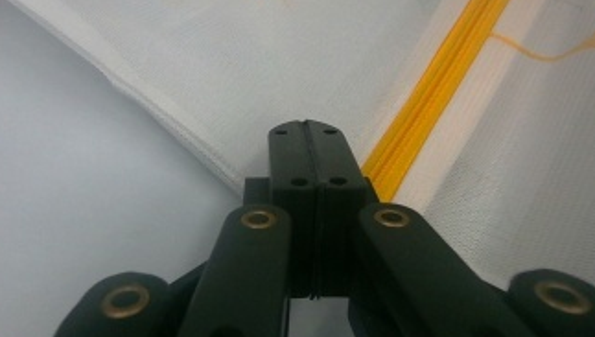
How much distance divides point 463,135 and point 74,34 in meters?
0.125

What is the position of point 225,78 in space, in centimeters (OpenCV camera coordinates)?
(-2.1, -2.7, 11.8)

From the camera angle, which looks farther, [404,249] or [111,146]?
[111,146]

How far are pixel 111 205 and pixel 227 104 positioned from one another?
0.042 metres

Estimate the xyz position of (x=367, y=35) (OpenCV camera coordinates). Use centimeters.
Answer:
(2.4, -4.5, 13.7)

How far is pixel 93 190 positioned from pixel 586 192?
0.431 ft

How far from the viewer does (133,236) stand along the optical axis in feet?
0.330

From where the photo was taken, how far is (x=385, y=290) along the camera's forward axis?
2.43 inches

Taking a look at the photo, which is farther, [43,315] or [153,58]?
[153,58]

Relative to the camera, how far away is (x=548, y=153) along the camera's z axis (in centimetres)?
11.4

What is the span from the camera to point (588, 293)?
2.31 inches

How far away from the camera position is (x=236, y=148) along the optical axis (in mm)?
106

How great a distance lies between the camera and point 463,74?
128 millimetres

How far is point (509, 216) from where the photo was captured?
0.338 ft

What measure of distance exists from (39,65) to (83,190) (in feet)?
0.168

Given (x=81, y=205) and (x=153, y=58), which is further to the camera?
(x=153, y=58)

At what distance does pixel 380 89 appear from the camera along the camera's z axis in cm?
12.4
